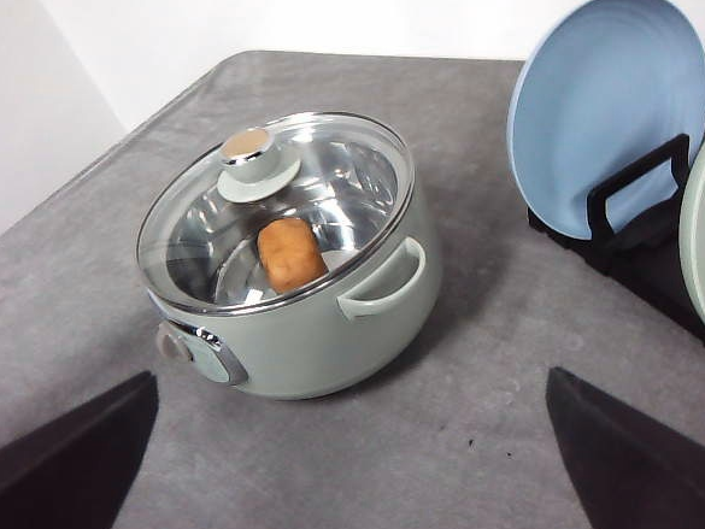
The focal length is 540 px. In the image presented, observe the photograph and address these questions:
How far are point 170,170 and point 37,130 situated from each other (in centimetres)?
81.1

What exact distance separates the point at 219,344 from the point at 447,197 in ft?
1.02

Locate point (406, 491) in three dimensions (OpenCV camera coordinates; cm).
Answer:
(3.9, 16.1, 39.2)

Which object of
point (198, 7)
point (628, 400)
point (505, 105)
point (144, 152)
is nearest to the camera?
point (628, 400)

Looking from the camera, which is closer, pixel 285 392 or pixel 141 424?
pixel 141 424

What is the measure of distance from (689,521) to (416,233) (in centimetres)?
34.0

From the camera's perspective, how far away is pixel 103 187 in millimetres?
834

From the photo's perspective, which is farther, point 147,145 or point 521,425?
point 147,145

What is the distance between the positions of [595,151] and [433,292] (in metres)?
0.19

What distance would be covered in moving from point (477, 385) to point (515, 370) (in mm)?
32

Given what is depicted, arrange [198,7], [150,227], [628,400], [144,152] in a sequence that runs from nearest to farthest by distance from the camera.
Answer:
[628,400]
[150,227]
[144,152]
[198,7]

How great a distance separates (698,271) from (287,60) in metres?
0.81

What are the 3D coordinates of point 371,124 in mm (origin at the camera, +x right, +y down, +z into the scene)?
(17, -124, 481)

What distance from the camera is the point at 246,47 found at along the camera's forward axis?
1.06m

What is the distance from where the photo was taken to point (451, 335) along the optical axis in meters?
0.47

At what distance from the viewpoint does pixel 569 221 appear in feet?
1.55

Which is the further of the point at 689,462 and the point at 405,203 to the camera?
the point at 405,203

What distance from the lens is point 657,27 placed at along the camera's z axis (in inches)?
17.61

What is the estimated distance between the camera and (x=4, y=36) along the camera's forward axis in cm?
126.4

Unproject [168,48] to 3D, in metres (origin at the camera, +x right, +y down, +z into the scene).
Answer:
(-0.411, -0.482, 1.216)

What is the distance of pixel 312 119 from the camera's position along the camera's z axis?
514mm

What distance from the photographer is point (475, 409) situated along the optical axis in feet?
1.38

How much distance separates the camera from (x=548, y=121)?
1.478ft
